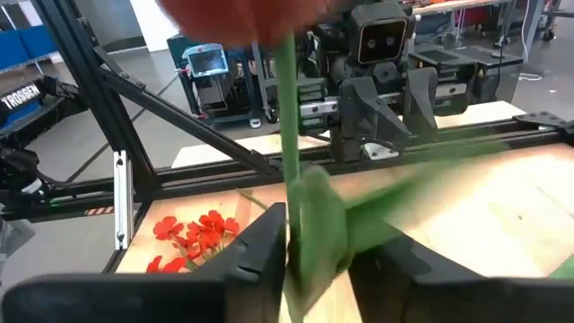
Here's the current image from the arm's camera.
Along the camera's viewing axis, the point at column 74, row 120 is 3.6 m out.
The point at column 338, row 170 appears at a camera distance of 0.5 m.
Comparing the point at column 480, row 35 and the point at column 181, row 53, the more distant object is the point at column 480, row 35.
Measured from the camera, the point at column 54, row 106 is 0.6 m away.
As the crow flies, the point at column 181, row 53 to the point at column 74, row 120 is 2.3 m.
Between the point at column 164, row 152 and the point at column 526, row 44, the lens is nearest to the point at column 164, row 152.
